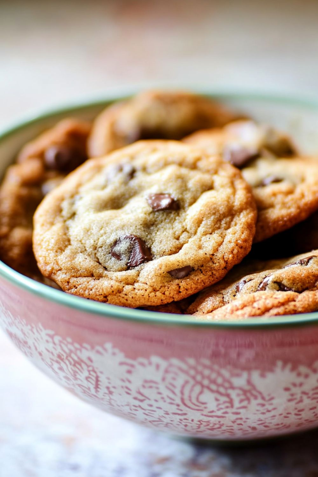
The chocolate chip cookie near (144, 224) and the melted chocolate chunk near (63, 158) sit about 0.067 m from each other.
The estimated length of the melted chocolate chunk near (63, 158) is 0.018 m.
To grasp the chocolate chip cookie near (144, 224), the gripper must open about 0.077 m.
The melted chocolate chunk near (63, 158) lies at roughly 0.317 m from the camera.
